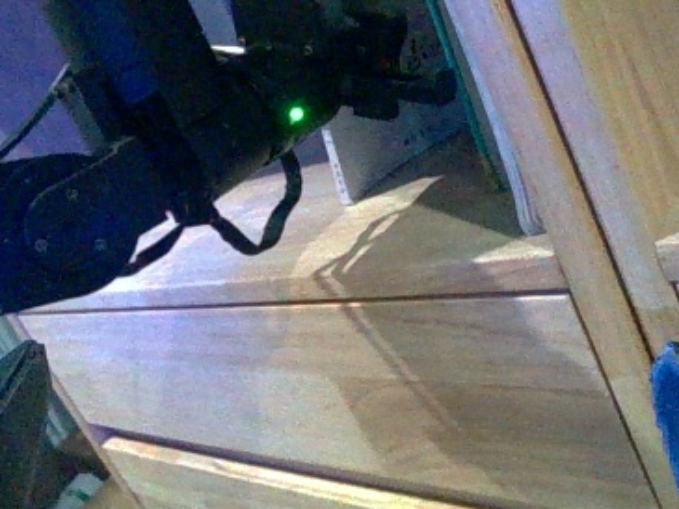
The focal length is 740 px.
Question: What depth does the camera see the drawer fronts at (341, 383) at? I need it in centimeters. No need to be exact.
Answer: about 44 cm

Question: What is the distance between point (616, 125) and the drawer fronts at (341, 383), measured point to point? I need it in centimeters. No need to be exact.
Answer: about 24 cm

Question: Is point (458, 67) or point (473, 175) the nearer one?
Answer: point (458, 67)

